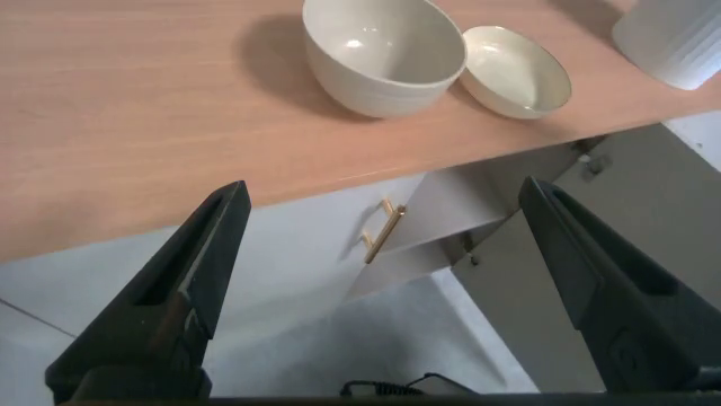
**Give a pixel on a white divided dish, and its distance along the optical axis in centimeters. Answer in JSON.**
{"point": null, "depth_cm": null}

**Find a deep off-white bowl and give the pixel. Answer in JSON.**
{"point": [383, 51]}

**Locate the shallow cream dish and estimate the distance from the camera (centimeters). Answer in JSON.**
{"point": [517, 69], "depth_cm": 40.3}

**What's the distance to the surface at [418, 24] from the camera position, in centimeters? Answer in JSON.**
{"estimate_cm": 32.8}

